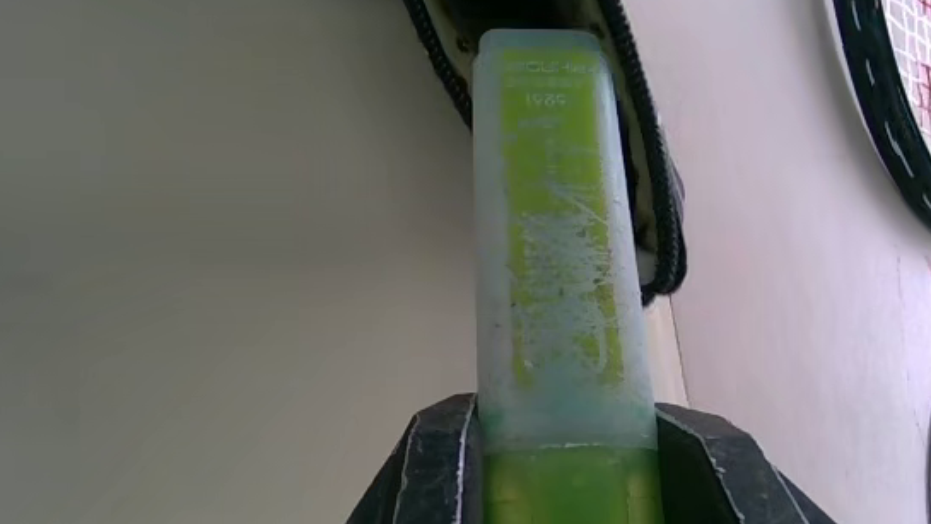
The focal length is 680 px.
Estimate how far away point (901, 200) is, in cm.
35.3
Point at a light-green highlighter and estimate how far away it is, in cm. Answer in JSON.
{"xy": [549, 279], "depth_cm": 9.2}
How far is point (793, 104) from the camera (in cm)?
30.5
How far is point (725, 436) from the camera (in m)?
0.080
